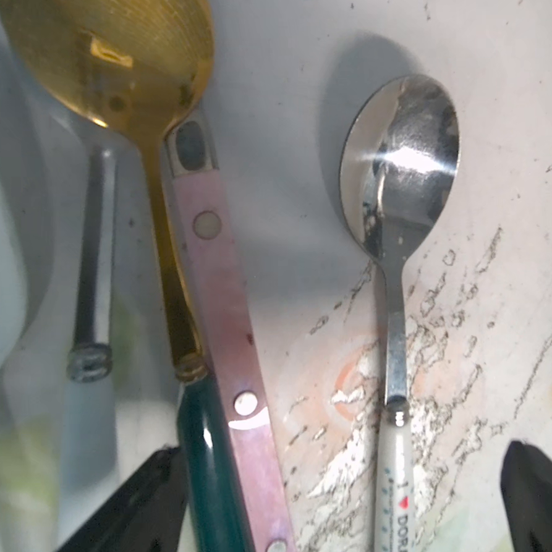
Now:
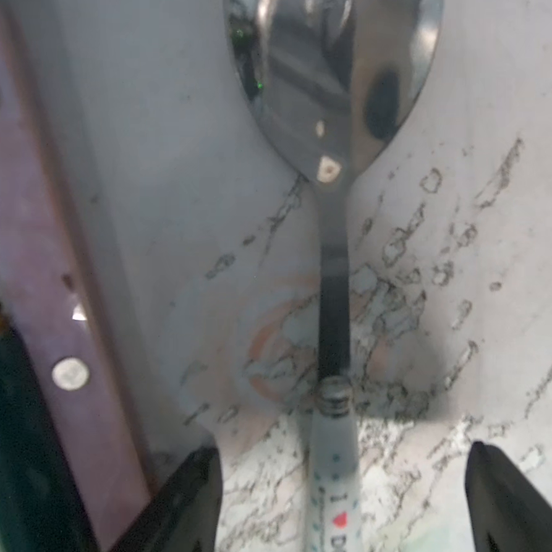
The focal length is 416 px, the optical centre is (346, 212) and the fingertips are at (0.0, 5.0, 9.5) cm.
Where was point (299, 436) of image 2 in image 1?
[366, 446]
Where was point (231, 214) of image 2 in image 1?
[327, 289]
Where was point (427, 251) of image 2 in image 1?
[448, 304]
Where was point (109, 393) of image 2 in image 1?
[267, 416]
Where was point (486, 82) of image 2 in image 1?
[479, 194]
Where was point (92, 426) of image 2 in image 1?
[256, 441]
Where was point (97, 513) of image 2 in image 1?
[253, 508]
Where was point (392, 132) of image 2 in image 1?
[428, 229]
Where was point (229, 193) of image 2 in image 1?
[326, 275]
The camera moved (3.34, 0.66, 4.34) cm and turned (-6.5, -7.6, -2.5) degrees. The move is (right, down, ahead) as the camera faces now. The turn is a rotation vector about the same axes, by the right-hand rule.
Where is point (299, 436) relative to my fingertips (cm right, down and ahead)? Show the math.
Match in image 1: (366, 446)
Lens distortion: small
Corrected for the turn = (366, 446) rotated by (6.5, 7.6, 2.5) degrees = (410, 392)
Shift in x = 410 - 299 = 111 px
Pixels from centre = 410 - 346 = 64 px
Depth = (focal length * move right - pixels from centre * move ahead) / shift = (416 * 3.34 - 64 * 4.34) / 111 = (1389.44 - 277.76) / 111 = 1111.68 / 111 = 10.0 cm
Right of the camera ~ -1.1 cm
Down from the camera ~ 5.0 cm
Offset = (right, down, depth) - fingertips = (-1.1, 5.0, 10.0) - (0.0, 5.0, 9.5) = (-1.1, 0.0, 0.5) cm
Between the fingers? yes
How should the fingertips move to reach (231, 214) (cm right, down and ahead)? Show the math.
Match in image 1: (327, 289)
Lens distortion: small
Corrected for the turn = (327, 289) rotated by (6.5, 7.6, 2.5) degrees = (380, 241)
Shift in x = 380 - 231 = 149 px
Pixels from centre = 380 - 346 = 34 px
Depth = (focal length * move right - pixels from centre * move ahead) / shift = (416 * 3.34 - 34 * 4.34) / 149 = (1389.44 - 147.56) / 149 = 1241.88 / 149 = 8.3 cm
Right of the camera = (x - centre x) * depth / focal length = (231 - 346) * 8.3 / 416 = -2.3 cm
Down from the camera = (y - centre y) * depth / focal length = (214 - 212) * 8.3 / 416 = 0.0 cm
Offset = (right, down, depth) - fingertips = (-2.3, 0.0, 8.3) - (0.0, 5.0, 9.5) = (-2.3, -5.0, -1.2) cm
Between the fingers? no
